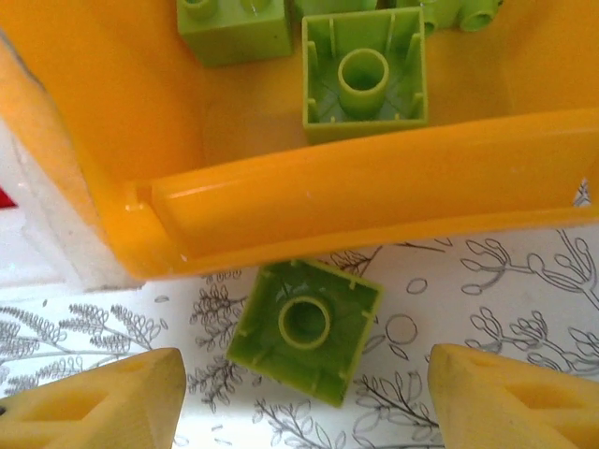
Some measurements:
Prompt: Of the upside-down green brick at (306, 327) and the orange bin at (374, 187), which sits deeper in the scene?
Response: The upside-down green brick

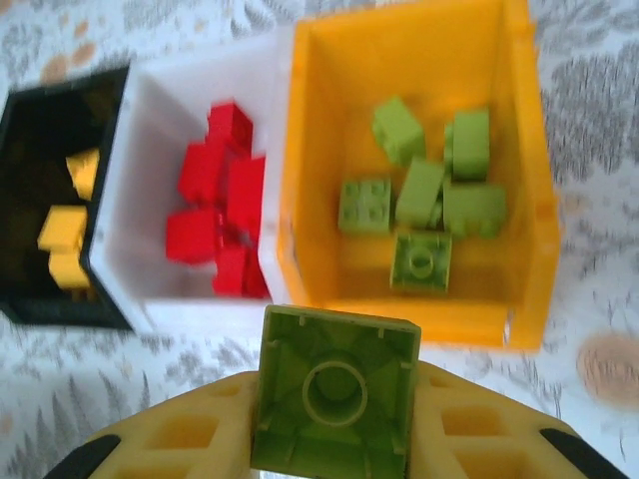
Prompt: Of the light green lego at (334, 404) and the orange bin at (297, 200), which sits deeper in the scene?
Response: The orange bin

